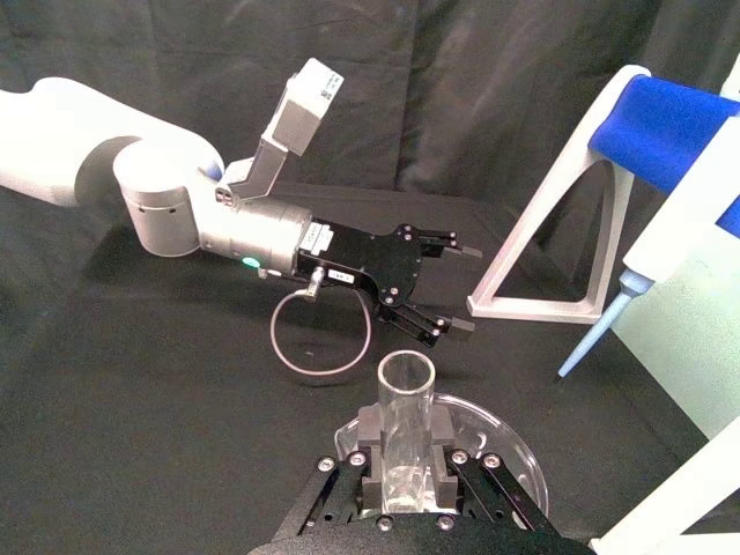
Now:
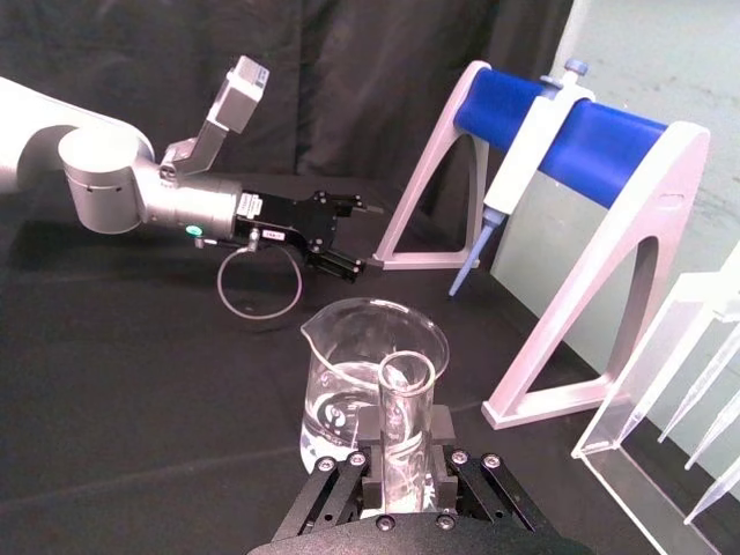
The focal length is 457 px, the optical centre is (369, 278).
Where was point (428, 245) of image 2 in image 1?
[539, 290]
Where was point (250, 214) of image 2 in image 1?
[316, 249]
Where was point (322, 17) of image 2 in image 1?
[439, 17]
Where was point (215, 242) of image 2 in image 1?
[279, 273]
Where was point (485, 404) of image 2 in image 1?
[594, 542]
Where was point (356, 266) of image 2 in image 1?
[437, 327]
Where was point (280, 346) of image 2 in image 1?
[336, 408]
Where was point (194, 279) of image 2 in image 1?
[259, 310]
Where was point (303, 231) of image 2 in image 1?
[376, 276]
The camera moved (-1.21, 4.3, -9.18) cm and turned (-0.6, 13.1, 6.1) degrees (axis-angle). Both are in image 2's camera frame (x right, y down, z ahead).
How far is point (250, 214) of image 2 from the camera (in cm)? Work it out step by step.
Match in image 1: (316, 249)
Lens distortion: small
Without the rotation = (316, 249) rotated by (0.6, -13.1, -6.1) degrees = (202, 254)
Disparity in x = 202 − 250 = -48 px
Pixels from centre = 202 − 369 = -167 px
Depth = (focal length × move right − pixels from centre × move ahead) / disparity = (457 × (-1.21) − (-167) × (-9.18)) / (-48) = (-552.97 − 1533.06) / (-48) = -2086.03 / (-48) = 43.5 cm
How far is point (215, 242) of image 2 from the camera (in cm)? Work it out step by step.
Match in image 1: (279, 273)
Lens distortion: small
Without the rotation = (279, 273) rotated by (0.6, -13.1, -6.1) degrees = (163, 284)
Disparity in x = 163 − 215 = -52 px
Pixels from centre = 163 − 369 = -206 px
Depth = (focal length × move right − pixels from centre × move ahead) / disparity = (457 × (-1.21) − (-206) × (-9.18)) / (-52) = (-552.97 − 1891.08) / (-52) = -2444.05 / (-52) = 47.0 cm
